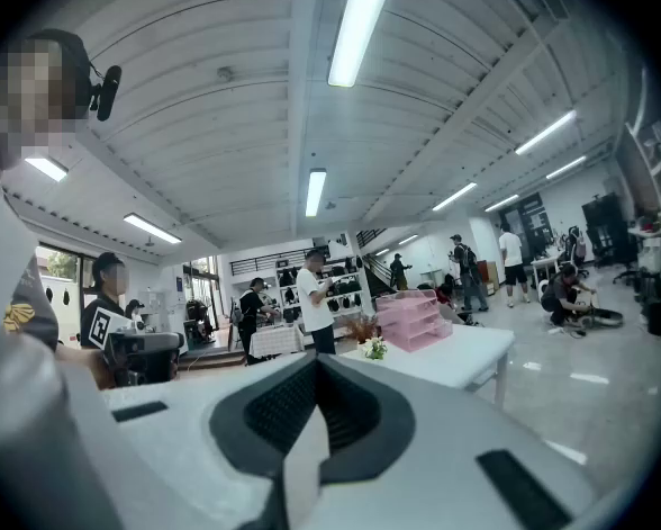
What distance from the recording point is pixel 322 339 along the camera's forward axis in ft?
5.52

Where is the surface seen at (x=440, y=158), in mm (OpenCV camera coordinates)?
(1804, -1763, 2294)

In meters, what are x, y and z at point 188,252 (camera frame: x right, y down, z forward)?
(-3.483, -0.340, 3.420)

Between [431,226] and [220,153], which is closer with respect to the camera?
[220,153]

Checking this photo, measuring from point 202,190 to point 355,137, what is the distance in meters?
2.11

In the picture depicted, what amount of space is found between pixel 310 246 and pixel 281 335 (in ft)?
10.86

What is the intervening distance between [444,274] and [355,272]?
11.075 feet

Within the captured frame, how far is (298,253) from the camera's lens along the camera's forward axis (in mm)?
5032

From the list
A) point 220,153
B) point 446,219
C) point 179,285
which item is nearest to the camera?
point 220,153

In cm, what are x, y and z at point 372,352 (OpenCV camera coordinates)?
(17.9, 36.6, 65.3)

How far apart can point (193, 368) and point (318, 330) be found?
10.623 ft

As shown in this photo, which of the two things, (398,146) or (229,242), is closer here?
(398,146)

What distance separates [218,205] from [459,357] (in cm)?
321.2

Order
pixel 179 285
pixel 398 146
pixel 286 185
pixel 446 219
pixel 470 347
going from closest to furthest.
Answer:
pixel 470 347 → pixel 398 146 → pixel 286 185 → pixel 179 285 → pixel 446 219

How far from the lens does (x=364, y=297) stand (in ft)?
12.41

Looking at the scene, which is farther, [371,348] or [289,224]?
[289,224]

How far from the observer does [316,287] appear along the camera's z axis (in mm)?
1712

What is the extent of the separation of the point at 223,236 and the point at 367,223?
11.631ft

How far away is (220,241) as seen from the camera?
11.783 ft

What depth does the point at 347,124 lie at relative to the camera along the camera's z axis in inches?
61.45

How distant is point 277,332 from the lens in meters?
2.23

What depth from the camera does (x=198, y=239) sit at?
112.07 inches

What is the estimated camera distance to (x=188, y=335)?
3810 millimetres
